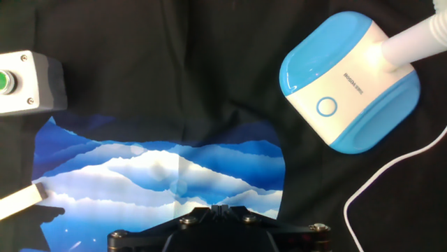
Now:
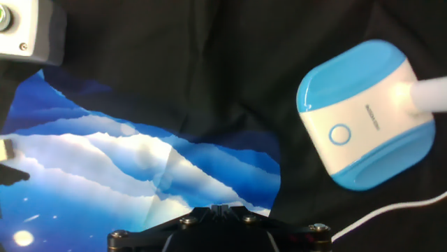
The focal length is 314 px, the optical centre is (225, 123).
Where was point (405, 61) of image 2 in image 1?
[372, 24]
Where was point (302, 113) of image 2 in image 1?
[288, 96]
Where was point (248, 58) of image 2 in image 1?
[227, 59]
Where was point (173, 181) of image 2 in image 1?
[188, 185]
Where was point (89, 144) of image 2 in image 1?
[108, 170]
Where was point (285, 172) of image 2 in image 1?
[286, 153]
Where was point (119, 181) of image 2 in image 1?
[141, 196]
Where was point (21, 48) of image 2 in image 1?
[29, 103]
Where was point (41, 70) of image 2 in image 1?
[51, 117]
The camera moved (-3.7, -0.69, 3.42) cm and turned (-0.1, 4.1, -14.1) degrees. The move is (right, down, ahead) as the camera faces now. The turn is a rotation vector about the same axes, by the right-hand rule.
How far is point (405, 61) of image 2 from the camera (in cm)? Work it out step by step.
In image 1: (372, 24)
Lens distortion: small
Without the rotation = (372, 24) rotated by (0.1, -4.1, 14.1) degrees = (365, 61)
Shift in x = 365 - 405 = -40 px
Pixels from centre = 365 - 225 = 140 px
Depth = (focal length * move right - pixels from centre * move ahead) / shift = (314 * (-3.7) - 140 * 3.42) / (-40) = (-1161.8 - 478.8) / (-40) = -1640.6 / (-40) = 41.0 cm
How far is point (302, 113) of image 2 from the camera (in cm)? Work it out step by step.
In image 1: (288, 96)
Lens distortion: small
Without the rotation = (288, 96) rotated by (0.1, -4.1, 14.1) degrees = (270, 109)
Shift in x = 270 - 302 = -32 px
Pixels from centre = 270 - 225 = 45 px
Depth = (focal length * move right - pixels from centre * move ahead) / shift = (314 * (-3.7) - 45 * 3.42) / (-32) = (-1161.8 - 153.9) / (-32) = -1315.7 / (-32) = 41.1 cm
